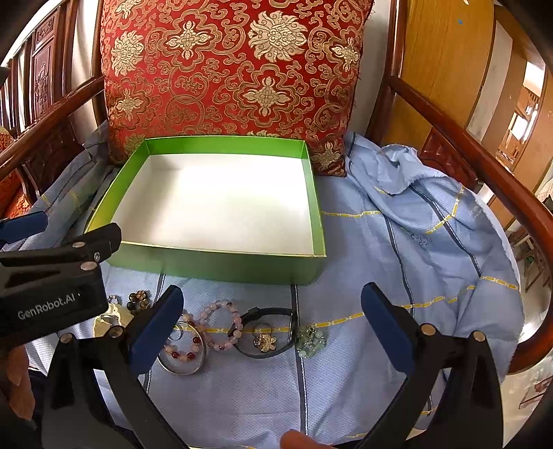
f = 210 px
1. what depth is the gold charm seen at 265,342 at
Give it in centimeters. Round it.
Approximately 19cm.
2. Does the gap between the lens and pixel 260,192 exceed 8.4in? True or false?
true
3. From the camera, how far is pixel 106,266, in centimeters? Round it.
The depth is 23cm.
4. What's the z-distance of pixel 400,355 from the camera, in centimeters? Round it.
6cm, roughly.
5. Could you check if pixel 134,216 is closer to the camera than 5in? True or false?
false
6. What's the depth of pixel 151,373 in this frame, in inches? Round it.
That's 6in.
